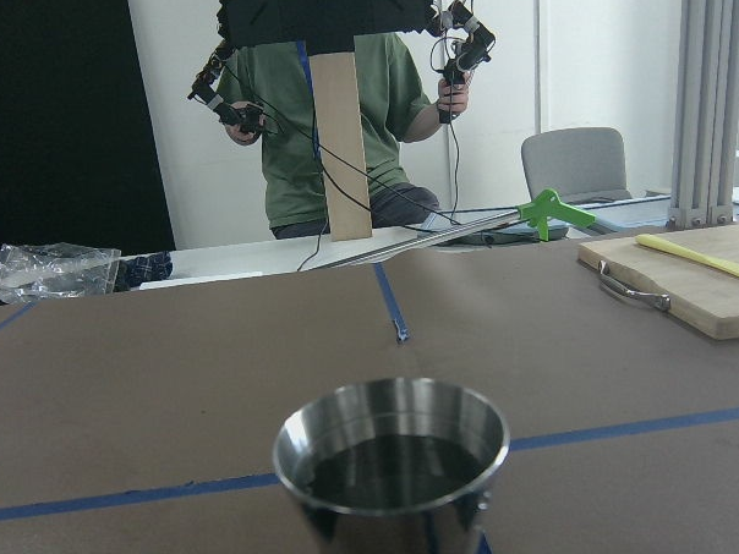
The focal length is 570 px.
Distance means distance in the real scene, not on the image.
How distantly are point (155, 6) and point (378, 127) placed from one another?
1260 millimetres

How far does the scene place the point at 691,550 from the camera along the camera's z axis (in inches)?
8.76

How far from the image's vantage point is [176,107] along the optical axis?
2357 millimetres

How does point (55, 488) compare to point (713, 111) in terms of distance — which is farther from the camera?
point (713, 111)

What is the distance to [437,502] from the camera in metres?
0.122

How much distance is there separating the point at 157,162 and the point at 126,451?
224.6cm

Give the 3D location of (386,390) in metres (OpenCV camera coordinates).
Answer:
(0.004, 0.029, 0.144)

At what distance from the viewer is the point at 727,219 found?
0.665 meters

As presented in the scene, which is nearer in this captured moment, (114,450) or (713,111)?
(114,450)

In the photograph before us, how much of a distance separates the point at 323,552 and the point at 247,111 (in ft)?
4.963

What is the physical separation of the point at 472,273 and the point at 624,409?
295 millimetres

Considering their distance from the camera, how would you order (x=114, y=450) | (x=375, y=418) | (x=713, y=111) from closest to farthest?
(x=375, y=418) < (x=114, y=450) < (x=713, y=111)

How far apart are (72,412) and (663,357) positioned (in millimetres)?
404

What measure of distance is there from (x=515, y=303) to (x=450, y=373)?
0.474ft

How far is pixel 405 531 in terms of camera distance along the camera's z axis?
0.387 ft

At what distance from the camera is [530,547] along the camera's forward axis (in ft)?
0.766

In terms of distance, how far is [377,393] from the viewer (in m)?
0.142

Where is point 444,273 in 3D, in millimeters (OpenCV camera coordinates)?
(82, -4, 617)

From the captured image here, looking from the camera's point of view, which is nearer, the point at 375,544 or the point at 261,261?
the point at 375,544

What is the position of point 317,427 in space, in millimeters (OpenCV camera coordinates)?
(-12, 36, 137)

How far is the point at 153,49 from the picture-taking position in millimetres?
2293

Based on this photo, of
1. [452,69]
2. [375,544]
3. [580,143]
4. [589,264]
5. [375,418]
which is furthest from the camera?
[580,143]

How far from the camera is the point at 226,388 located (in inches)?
15.93
